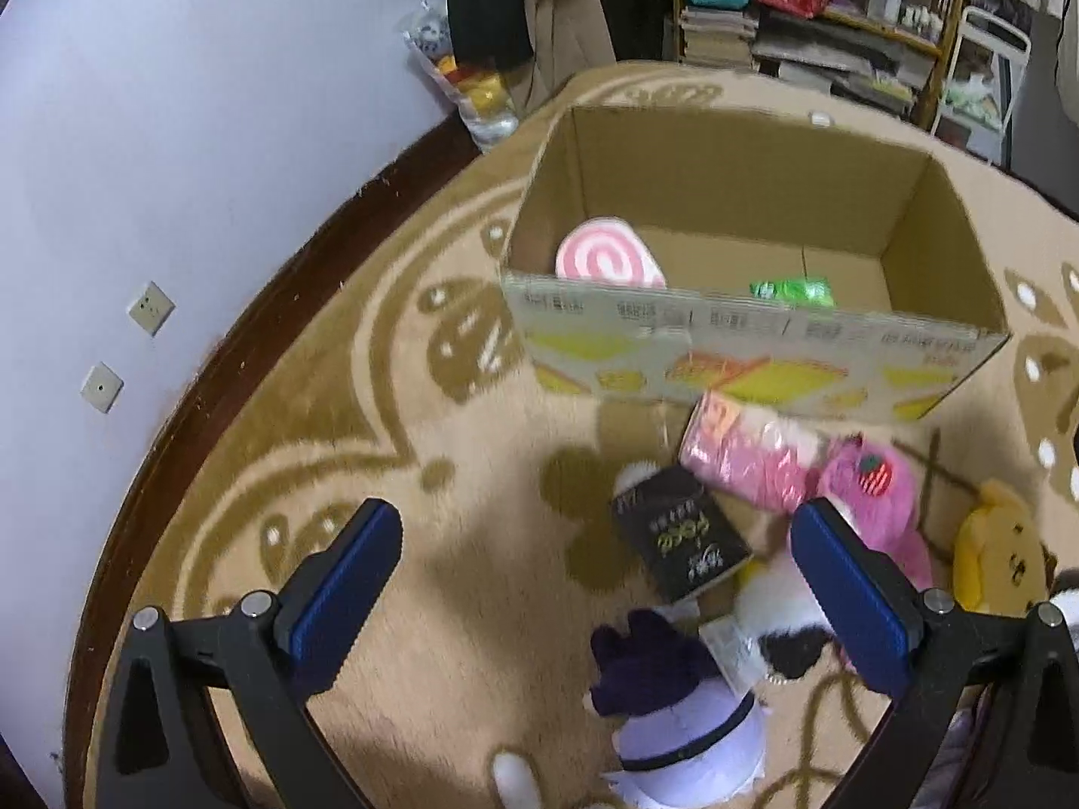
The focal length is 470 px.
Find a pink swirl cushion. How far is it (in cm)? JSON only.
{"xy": [608, 258], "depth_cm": 25.4}
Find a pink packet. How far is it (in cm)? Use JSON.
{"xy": [743, 454], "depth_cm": 22.4}
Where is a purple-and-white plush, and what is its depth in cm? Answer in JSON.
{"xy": [679, 721], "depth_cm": 15.0}
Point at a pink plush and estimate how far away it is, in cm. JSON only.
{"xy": [875, 480], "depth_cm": 17.1}
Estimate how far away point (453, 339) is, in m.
0.317
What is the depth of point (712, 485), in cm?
22.6
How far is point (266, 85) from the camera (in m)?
0.653
